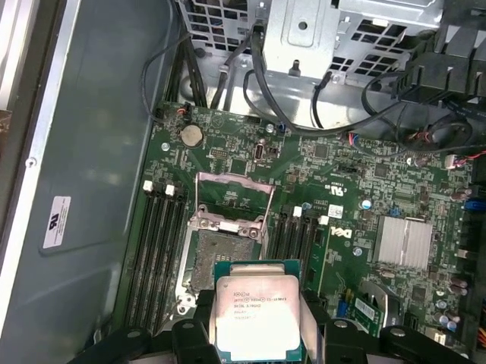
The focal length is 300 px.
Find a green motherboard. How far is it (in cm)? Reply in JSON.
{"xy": [329, 196], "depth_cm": 28.1}
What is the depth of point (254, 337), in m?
0.150
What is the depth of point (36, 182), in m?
0.137
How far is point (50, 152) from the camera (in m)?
0.147
